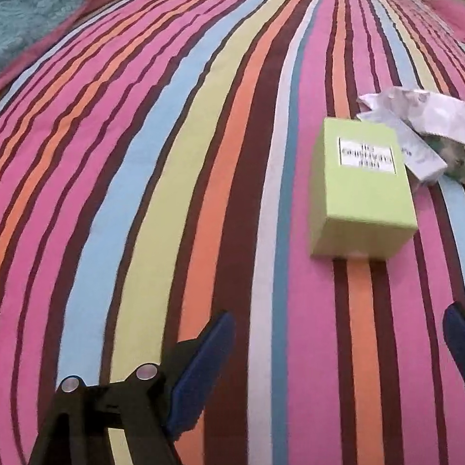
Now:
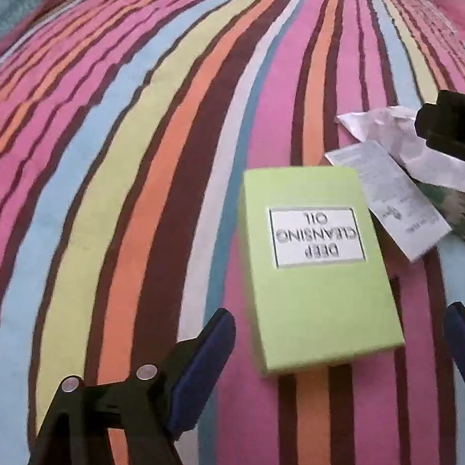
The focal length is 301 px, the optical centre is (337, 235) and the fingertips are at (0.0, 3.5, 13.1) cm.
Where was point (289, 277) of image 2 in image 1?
[348, 172]
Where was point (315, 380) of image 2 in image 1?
[360, 268]
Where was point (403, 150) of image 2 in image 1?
[409, 113]
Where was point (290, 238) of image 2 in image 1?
[350, 154]
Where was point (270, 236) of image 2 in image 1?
[338, 151]
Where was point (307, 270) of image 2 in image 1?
[360, 171]
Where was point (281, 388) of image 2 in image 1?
[336, 272]
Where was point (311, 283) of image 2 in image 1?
[363, 177]
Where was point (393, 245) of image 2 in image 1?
[408, 173]
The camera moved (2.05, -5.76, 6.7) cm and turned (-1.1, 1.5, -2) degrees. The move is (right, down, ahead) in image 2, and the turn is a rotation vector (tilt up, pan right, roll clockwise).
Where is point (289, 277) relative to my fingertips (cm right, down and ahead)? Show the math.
Match in image 1: (348, 172)
Lens distortion: small
Without the rotation = (348, 172) rotated by (1.1, -1.5, 2) degrees = (342, 166)
Disparity in y = 166 - 277 = -111 px
Pixels from centre = 166 - 235 = -69 px
Depth = (focal length · move down - pixels from centre · move ahead) / disparity = (301 · (-5.76) - (-69) · 6.7) / (-111) = (-1733.76 - (-462.3)) / (-111) = -1271.46 / (-111) = 11.5 cm
Right of the camera = (x - centre x) · depth / focal length = (289 - 337) · 11.5 / 301 = -1.8 cm
Down from the camera = (y - centre y) · depth / focal length = (277 - 235) · 11.5 / 301 = 1.6 cm
Offset = (right, down, depth) - fingertips = (-1.8, 1.6, 11.5) - (0.0, 3.5, 13.1) = (-1.8, -1.9, -1.6) cm
Between the fingers? no
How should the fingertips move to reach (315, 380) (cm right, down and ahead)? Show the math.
Match in image 1: (360, 268)
Lens distortion: too large to triangulate
Depth ≈ 13.8 cm
Right of the camera ≈ -1.1 cm
Down from the camera ≈ 7.3 cm
Offset = (right, down, depth) - fingertips = (-1.1, 7.3, 13.8) - (0.0, 3.5, 13.1) = (-1.1, 3.8, 0.7) cm
Between the fingers? no
